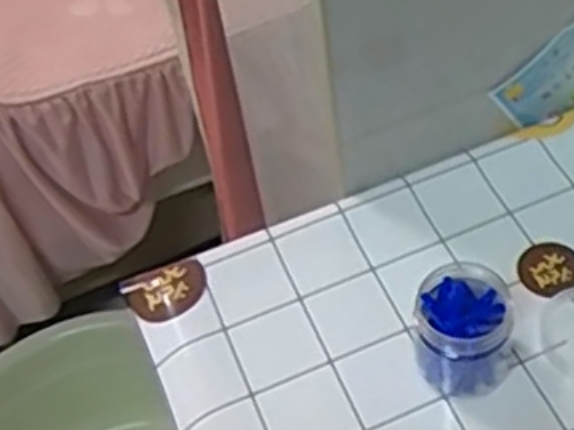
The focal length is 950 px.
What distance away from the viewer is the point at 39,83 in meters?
1.054

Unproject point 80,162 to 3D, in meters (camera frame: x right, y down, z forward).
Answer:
(-0.240, -0.062, 1.118)

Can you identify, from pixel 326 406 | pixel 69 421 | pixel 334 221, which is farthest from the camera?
pixel 69 421

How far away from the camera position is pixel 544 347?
0.533 metres

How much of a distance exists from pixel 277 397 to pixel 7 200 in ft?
2.249

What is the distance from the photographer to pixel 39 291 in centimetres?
129.2

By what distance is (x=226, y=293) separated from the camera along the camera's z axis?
22.81 inches

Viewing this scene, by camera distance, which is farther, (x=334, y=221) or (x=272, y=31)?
(x=272, y=31)

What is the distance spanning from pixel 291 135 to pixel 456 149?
64.6 centimetres

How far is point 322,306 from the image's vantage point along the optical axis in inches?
22.35

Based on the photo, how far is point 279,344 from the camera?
1.828 ft

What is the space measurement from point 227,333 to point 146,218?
683 mm

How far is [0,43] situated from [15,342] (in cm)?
38.4

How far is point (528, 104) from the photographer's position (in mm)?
633

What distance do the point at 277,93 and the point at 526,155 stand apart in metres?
0.627

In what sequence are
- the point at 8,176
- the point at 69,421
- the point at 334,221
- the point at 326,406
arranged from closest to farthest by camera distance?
1. the point at 326,406
2. the point at 334,221
3. the point at 8,176
4. the point at 69,421

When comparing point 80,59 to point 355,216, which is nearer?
point 355,216

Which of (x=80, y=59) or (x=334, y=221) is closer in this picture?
(x=334, y=221)

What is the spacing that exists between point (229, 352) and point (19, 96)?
582mm

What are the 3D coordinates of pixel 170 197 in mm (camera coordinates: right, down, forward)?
(-152, -23, 1251)

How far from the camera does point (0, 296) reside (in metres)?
1.265

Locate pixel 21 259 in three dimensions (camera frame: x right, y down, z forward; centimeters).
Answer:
(-33.8, 5.6, 123.5)

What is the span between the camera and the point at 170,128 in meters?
1.123
